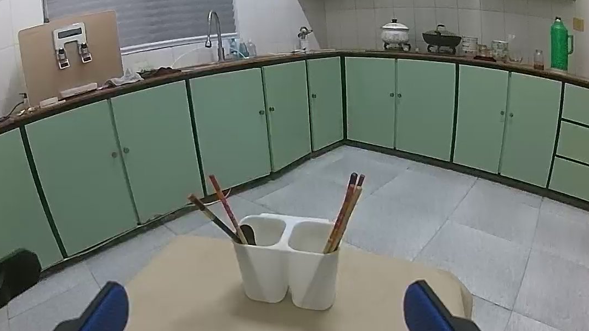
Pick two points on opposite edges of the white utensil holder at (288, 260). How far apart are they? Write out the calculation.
Real size ≈ 14.2 cm
Opposite edges: (236, 256), (337, 266)
Size in pixels = sqrt((337 - 236)^2 + (266 - 256)^2) = 101 px
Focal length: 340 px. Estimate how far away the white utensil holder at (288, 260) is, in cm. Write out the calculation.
Distance = focal length * real size / size in pixels = 340 * 14.2 / 101 = 47.8 cm
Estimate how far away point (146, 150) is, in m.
1.621
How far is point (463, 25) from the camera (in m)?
2.029
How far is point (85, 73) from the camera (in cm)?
146.9
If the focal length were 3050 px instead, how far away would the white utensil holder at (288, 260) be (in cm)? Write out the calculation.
Distance = focal length * real size / size in pixels = 3050 * 14.2 / 101 = 428.8 cm
